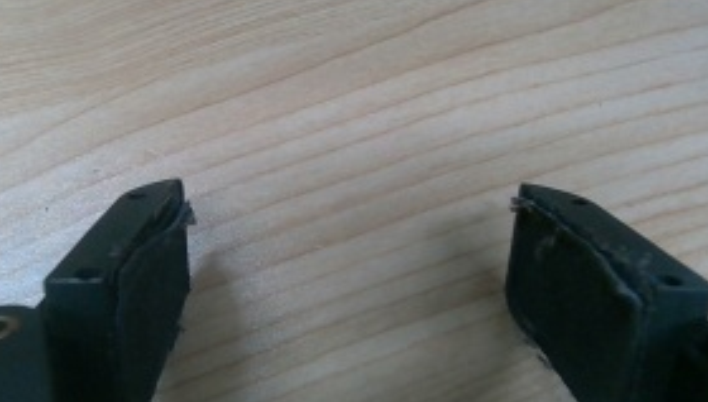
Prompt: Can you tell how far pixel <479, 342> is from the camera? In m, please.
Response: 0.110 m

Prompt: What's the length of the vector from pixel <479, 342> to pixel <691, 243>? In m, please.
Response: 0.053 m

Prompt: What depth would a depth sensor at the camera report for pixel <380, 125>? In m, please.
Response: 0.132 m

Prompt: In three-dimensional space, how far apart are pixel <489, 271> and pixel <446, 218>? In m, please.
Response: 0.014 m

